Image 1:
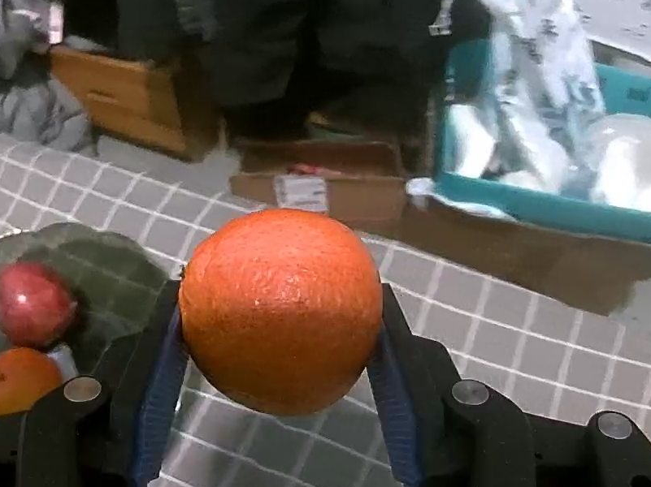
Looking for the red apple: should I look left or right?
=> Left.
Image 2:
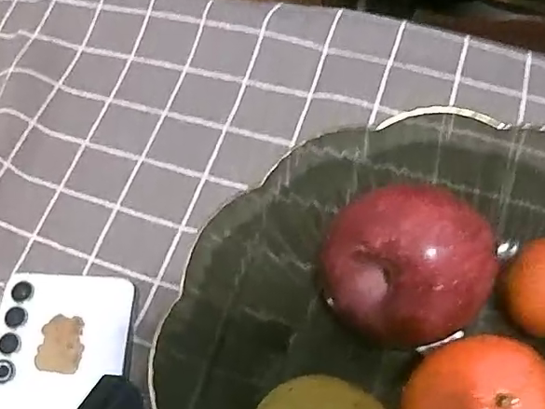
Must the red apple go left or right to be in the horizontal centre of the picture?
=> Left.
